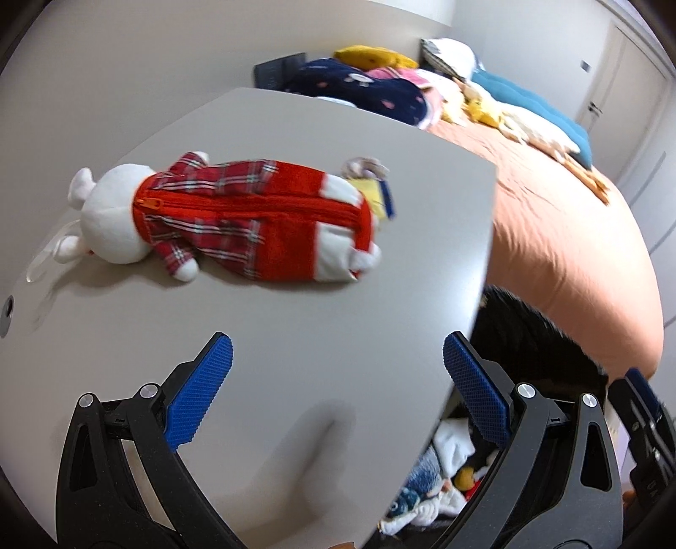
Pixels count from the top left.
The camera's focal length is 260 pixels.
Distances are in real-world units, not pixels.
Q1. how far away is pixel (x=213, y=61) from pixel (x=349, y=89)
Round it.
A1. 27 cm

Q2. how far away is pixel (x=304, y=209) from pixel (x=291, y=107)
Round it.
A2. 28 cm

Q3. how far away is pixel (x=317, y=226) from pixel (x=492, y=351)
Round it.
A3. 29 cm

